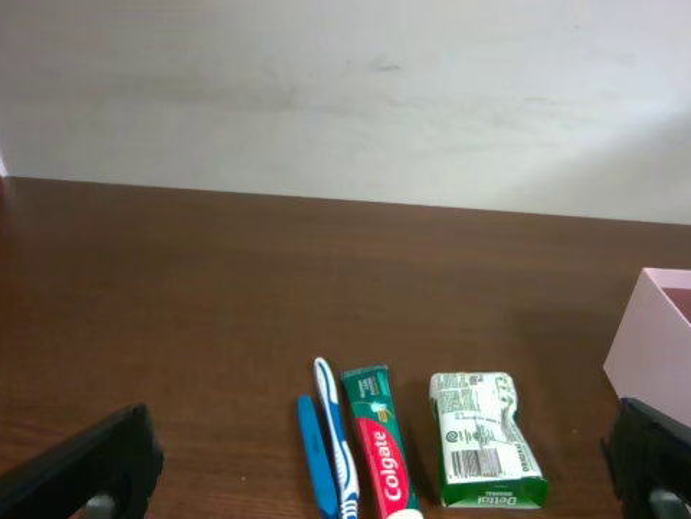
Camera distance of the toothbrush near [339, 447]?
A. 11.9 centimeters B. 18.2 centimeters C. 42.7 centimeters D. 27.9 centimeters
D
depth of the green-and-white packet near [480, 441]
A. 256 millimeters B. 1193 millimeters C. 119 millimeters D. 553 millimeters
A
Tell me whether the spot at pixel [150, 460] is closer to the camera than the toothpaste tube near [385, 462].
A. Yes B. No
A
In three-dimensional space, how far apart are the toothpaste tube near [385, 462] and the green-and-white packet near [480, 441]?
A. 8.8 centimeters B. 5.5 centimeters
B
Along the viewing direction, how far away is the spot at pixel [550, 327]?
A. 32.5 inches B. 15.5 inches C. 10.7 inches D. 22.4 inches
B
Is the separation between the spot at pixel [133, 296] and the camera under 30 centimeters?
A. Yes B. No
B
